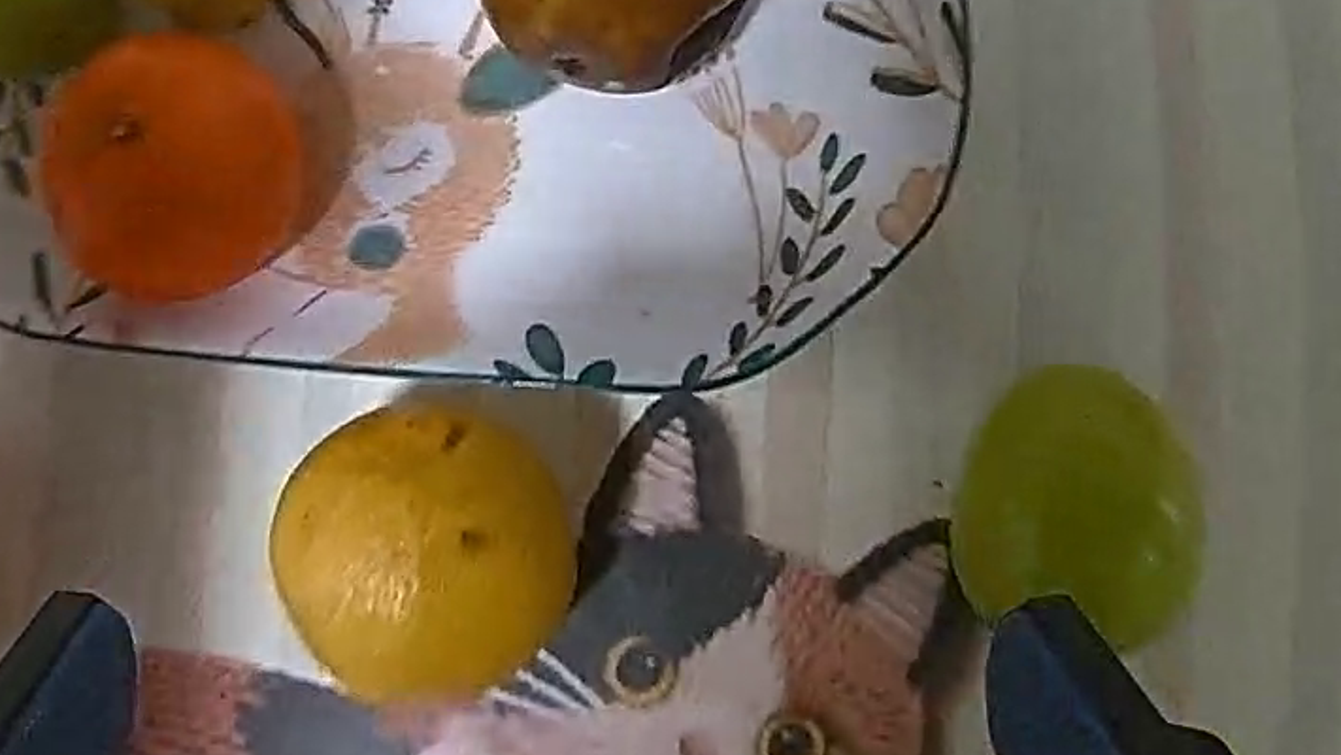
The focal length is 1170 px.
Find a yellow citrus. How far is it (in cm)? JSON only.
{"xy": [419, 550], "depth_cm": 21.1}
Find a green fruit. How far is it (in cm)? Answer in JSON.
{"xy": [1079, 503], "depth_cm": 20.7}
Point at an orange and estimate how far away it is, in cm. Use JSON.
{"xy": [174, 163], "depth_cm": 23.9}
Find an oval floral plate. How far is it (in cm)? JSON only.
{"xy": [868, 178], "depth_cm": 25.3}
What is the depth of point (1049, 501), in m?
0.21
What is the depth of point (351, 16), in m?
0.29
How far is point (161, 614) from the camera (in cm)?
27.5
